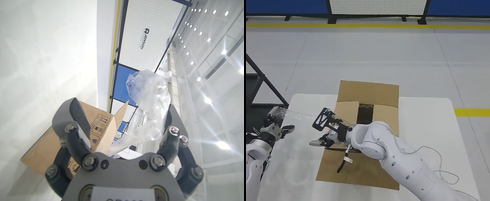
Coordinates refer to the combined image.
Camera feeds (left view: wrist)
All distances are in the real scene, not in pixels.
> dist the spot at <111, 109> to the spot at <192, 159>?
14.3 feet
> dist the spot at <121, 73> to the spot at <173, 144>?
9.2 feet
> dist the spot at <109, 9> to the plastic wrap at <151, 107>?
6.3 feet
